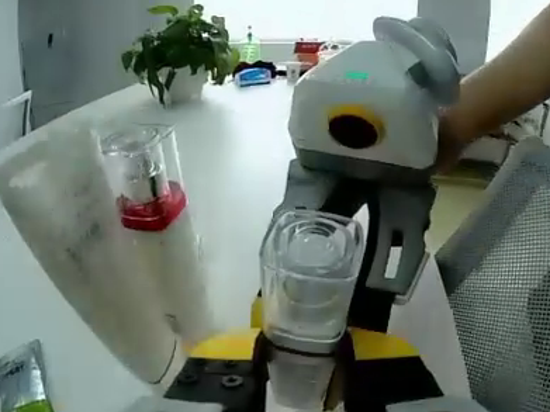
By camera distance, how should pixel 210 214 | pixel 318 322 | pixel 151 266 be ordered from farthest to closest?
pixel 210 214
pixel 151 266
pixel 318 322

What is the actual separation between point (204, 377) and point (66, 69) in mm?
3438

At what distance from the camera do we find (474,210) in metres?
0.260

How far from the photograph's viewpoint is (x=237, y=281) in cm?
27.7

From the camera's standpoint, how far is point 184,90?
34.28 inches

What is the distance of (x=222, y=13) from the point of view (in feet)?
6.700

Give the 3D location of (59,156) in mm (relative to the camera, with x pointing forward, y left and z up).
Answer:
(92, 84, 18)

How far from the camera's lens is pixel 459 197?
1.767 meters

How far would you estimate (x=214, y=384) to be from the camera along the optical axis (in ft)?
0.244

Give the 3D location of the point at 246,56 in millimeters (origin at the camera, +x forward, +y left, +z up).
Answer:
(1604, 182, 881)

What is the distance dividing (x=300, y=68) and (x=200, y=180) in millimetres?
999

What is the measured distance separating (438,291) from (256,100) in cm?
80.0

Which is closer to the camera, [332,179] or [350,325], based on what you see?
[350,325]

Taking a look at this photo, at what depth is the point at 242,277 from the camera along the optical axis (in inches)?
11.08

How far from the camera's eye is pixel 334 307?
93mm

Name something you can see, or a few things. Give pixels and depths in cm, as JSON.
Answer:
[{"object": "potted plant", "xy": [180, 49], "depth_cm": 76.8}, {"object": "tall white tube", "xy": [78, 239], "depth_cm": 10.1}, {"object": "white pump bottle", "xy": [308, 276], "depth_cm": 8.5}]

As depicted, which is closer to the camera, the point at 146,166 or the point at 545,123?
the point at 146,166

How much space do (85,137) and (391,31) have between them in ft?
0.501
